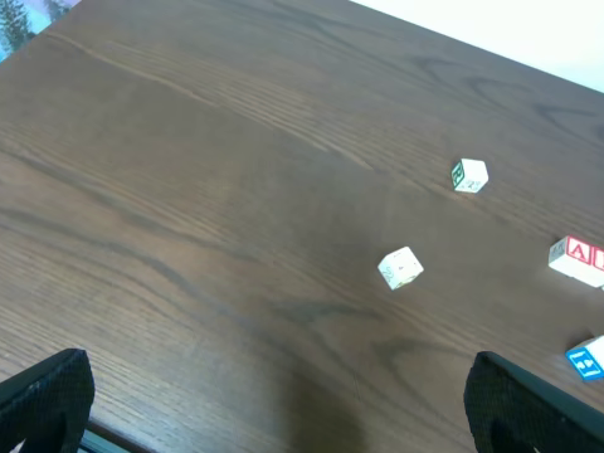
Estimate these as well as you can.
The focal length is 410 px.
Question: Camera-to-pixel (516, 272) range, in centimeters? Round it. Say it as you would aloud.
Answer: Forty-nine centimetres.

Question: Depth to pixel (419, 225), please. Use centimeters. Round it. Say it as you would aloud.
Answer: Fifty centimetres.

Question: Of pixel (381, 43) and pixel (561, 383), which lies nearer to the camera?
Answer: Pixel (561, 383).

Question: State how much farther from the camera pixel (106, 125) is than pixel (34, 332). Use centimeters. Round it. Say it as you would aloud.
Answer: Thirteen centimetres.

Question: I'm checking: pixel (142, 180) further than 25 centimetres from the camera? Write 1 for yes and 0 for no.
Answer: 1

Question: Please determine how far apart pixel (561, 383) and pixel (34, 332) are. Use centimeters. Round it. Say it as you would aloud.
Answer: Fifty-two centimetres.

Question: Report the point-to-point distance between pixel (142, 180) and pixel (106, 125). Use centimeters. Round it. Say it as you would aloud.
Answer: Ten centimetres.

